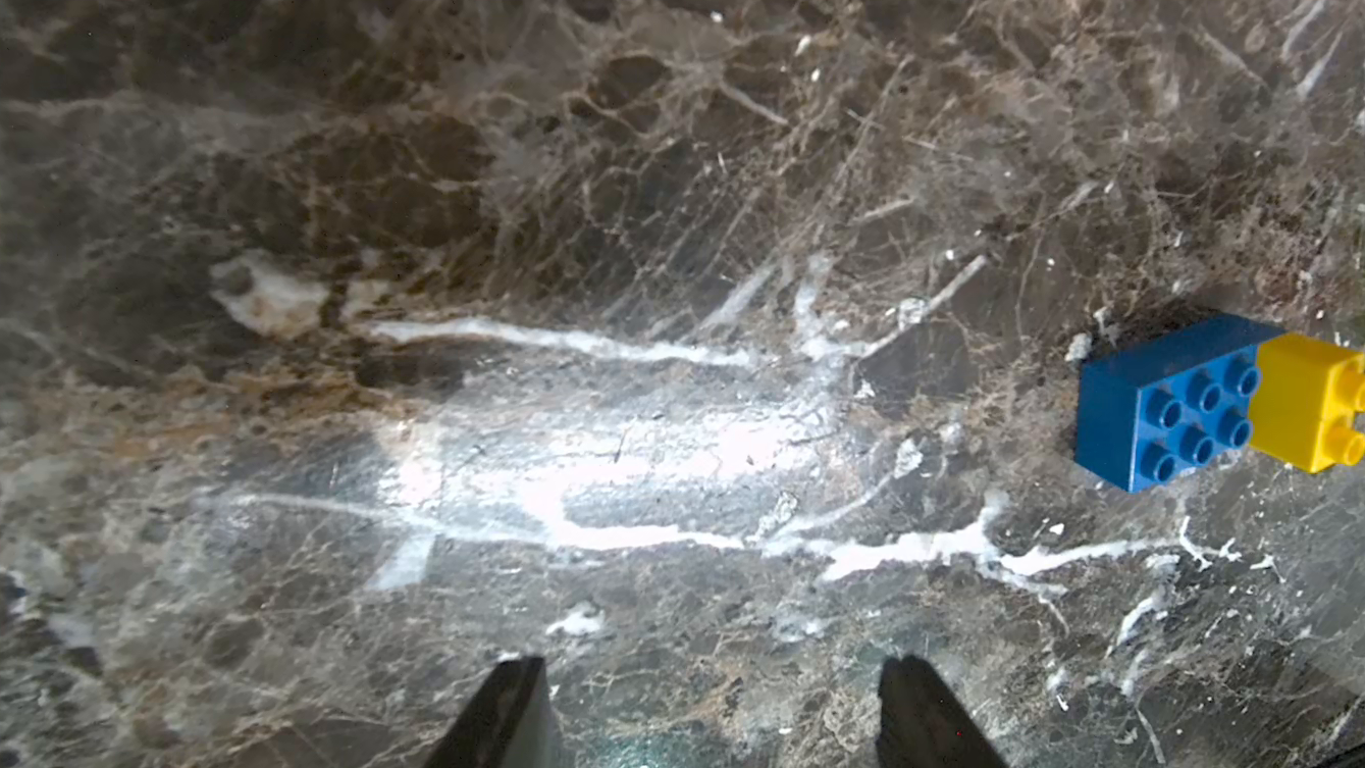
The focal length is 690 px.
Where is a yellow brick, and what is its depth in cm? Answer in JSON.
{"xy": [1309, 402], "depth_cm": 19.2}
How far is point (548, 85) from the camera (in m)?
0.127
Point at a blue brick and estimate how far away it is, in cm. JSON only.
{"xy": [1160, 402], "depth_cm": 18.7}
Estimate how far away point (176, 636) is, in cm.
12.6
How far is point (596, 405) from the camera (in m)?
0.147
